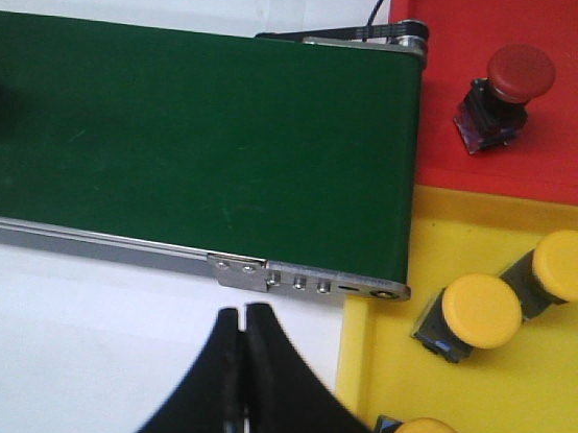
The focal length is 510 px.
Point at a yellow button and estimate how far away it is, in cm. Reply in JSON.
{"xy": [481, 309], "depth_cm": 26.2}
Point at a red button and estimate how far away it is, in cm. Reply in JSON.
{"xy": [521, 71], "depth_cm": 30.9}
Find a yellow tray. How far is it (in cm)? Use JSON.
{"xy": [509, 398], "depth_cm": 31.3}
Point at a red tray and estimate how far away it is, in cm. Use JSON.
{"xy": [477, 9], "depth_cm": 41.7}
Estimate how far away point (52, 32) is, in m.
0.354
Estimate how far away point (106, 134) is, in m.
0.323
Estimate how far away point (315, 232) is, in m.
0.291
